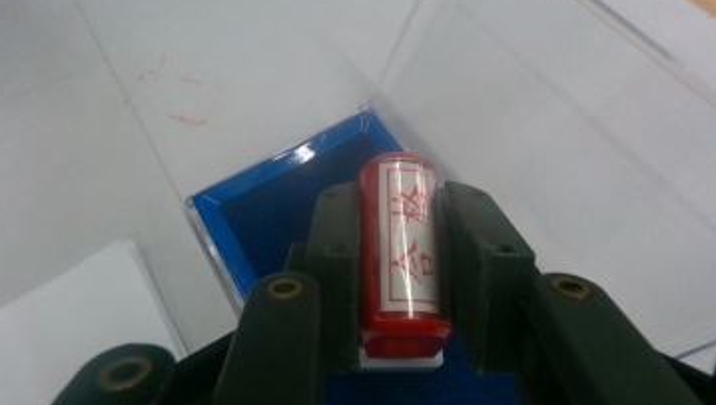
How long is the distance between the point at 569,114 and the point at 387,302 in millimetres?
171

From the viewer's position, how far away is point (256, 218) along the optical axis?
16.4 cm

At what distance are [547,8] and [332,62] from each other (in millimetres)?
129

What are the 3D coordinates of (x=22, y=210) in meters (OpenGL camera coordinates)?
(-0.140, -0.003, -0.181)

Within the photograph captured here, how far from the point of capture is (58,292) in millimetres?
164

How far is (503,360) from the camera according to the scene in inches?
3.00

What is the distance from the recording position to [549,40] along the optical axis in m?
0.232

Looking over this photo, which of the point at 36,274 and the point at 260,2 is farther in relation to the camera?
the point at 260,2

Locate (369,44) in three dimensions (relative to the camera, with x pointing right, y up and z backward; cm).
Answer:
(0.6, 8.4, -22.8)

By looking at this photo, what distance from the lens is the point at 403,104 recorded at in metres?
0.210

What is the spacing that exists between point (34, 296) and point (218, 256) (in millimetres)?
73

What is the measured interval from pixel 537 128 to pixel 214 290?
161 millimetres

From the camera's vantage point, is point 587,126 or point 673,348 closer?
point 673,348

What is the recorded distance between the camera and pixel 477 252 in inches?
2.97

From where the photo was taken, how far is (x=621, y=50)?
0.761 ft

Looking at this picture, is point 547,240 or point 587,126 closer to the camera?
point 547,240

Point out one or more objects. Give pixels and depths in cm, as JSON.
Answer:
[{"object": "red stamp", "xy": [399, 246], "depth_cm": 9.0}]

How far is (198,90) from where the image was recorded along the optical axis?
0.212 meters
